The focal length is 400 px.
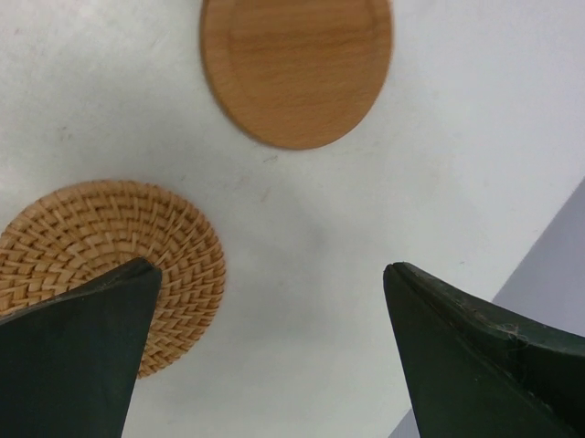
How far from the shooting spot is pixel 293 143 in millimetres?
178

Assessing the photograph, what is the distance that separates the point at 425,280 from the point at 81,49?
0.138 metres

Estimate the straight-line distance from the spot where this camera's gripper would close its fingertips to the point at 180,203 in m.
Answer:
0.049

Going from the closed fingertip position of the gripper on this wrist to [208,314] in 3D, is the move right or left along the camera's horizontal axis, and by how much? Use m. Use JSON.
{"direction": "left", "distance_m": 0.032}

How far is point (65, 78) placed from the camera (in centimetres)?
13.6

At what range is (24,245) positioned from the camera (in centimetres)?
14.4

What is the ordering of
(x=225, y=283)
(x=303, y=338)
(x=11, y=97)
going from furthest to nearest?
(x=303, y=338)
(x=225, y=283)
(x=11, y=97)

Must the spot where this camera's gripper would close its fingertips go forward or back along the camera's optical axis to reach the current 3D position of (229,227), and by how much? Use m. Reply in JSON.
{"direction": "forward", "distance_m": 0.035}

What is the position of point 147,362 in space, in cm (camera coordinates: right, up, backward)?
(-6.9, -6.8, -18.4)

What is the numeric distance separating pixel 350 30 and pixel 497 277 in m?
0.215

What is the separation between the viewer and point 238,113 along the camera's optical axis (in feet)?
0.528

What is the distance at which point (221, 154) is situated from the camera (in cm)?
17.1

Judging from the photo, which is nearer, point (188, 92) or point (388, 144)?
point (188, 92)

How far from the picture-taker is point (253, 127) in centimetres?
16.6

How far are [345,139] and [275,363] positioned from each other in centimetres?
13.1

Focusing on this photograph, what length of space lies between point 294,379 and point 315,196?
115 mm

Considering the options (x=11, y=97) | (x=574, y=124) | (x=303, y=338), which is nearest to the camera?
(x=11, y=97)

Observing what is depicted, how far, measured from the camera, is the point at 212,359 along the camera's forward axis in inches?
8.14

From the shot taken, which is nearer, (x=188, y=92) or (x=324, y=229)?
(x=188, y=92)

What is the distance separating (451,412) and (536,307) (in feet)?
0.963

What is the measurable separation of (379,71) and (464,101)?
6.7cm

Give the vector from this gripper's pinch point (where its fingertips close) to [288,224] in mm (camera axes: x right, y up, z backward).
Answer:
(7, 15, -50)

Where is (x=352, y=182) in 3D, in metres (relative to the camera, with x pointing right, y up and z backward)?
(0.031, 0.019, -0.207)

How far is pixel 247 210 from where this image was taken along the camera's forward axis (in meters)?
0.186

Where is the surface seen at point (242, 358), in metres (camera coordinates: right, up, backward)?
(-0.027, -0.076, -0.215)

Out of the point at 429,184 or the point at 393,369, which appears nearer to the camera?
the point at 429,184

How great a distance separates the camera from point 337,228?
213 millimetres
